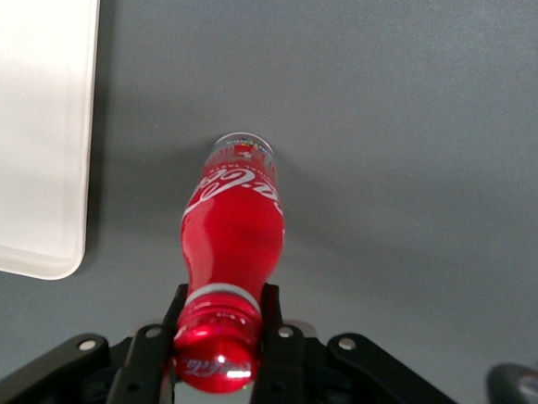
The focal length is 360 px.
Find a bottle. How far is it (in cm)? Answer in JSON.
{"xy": [232, 220], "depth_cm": 15.5}
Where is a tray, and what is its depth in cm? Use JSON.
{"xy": [22, 15], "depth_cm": 24.3}
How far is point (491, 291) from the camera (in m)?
0.314
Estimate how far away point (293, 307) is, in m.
0.327
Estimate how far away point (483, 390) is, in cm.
35.6
